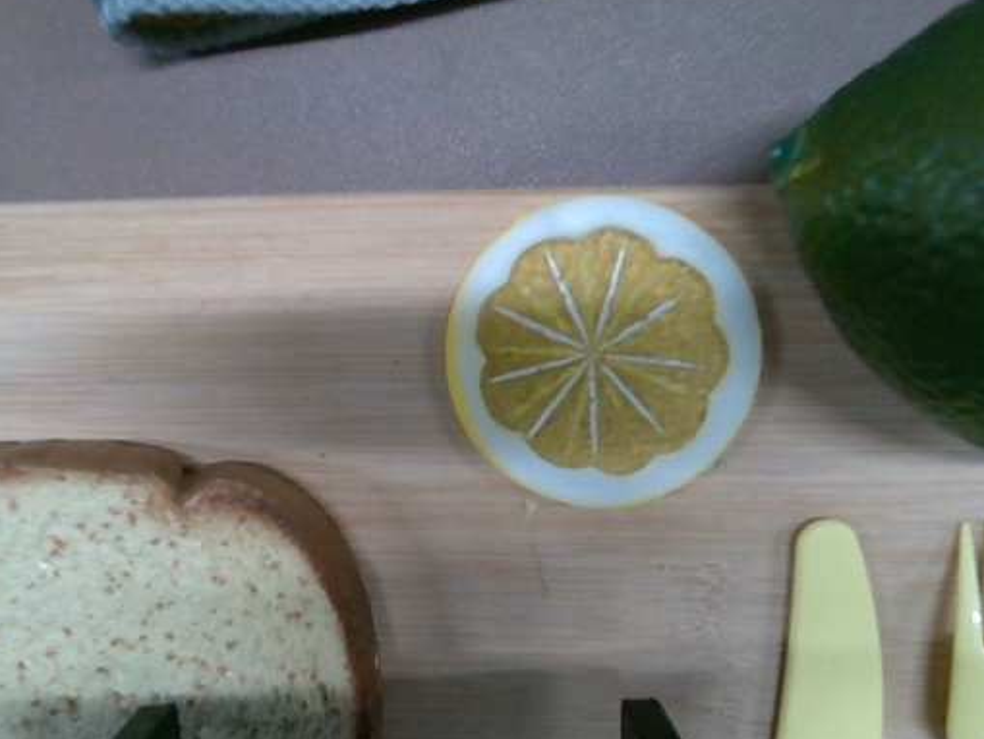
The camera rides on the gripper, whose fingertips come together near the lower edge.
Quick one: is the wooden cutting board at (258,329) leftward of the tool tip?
Yep.
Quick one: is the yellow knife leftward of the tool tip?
Nope.
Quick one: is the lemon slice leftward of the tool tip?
Nope.
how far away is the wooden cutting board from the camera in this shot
Around 14.7 centimeters.
